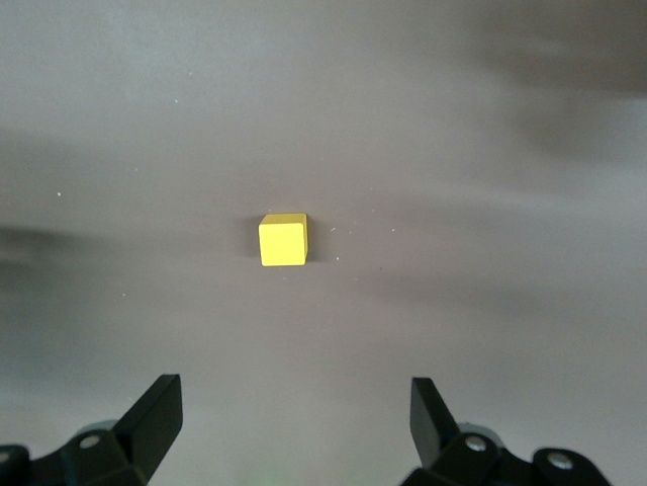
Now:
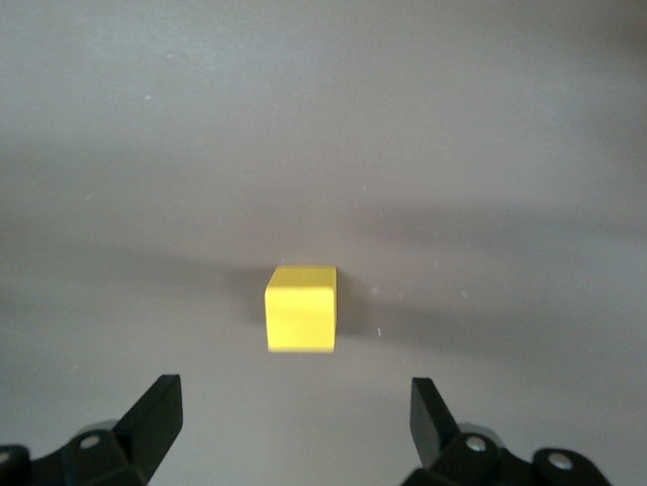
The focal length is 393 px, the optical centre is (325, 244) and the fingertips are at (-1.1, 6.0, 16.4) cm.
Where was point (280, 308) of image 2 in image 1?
[269, 236]
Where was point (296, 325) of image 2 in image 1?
[279, 246]
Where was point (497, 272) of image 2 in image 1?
[415, 215]
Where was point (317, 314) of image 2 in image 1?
[293, 239]
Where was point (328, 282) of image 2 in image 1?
[300, 221]
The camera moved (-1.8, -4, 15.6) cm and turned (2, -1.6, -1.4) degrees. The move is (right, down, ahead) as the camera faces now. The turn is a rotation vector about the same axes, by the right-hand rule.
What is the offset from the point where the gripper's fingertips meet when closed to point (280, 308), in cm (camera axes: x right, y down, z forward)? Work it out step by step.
Same point in image 1: (269, 236)
Lens distortion: small
Corrected for the turn = (269, 236) rotated by (-2, 1.6, 1.4) degrees = (280, 248)
Parallax in y = 248 − 308 = -60 px
Pixels from centre = 248 − 244 = 4 px
Depth = (focal length × move down − pixels from centre × move ahead) ÷ parallax = (393 × (-4) − 4 × 15.6) ÷ (-60) = (-1572 − 62.4) ÷ (-60) = -1634.4 ÷ (-60) = 27.2 cm
Right of the camera = (x − centre x) × depth ÷ focal length = (280 − 325) × 27.2 ÷ 393 = -3.1 cm
Down from the camera = (y − centre y) × depth ÷ focal length = (308 − 244) × 27.2 ÷ 393 = 4.4 cm
From the fingertips = (right, down, depth) − fingertips = (-3.1, 4.4, 27.2) − (-1.1, 6.0, 16.4) = (-2.0, -1.6, 10.8) cm
Between the fingers? no
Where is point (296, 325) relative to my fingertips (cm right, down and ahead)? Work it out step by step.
Same point in image 1: (279, 246)
Lens distortion: small
Corrected for the turn = (279, 246) rotated by (-2, 1.6, 1.4) degrees = (290, 259)
Parallax in y = 259 − 325 = -66 px
Pixels from centre = 259 − 244 = 15 px
Depth = (focal length × move down − pixels from centre × move ahead) ÷ parallax = (393 × (-4) − 15 × 15.6) ÷ (-66) = (-1572 − 234) ÷ (-66) = -1806 ÷ (-66) = 27.4 cm
Right of the camera = (x − centre x) × depth ÷ focal length = (296 − 325) × 27.4 ÷ 393 = -2.0 cm
Down from the camera = (y − centre y) × depth ÷ focal length = (325 − 244) × 27.4 ÷ 393 = 5.6 cm
From the fingertips = (right, down, depth) − fingertips = (-2.0, 5.6, 27.4) − (-1.1, 6.0, 16.4) = (-0.9, -0.4, 11.0) cm
Between the fingers? no
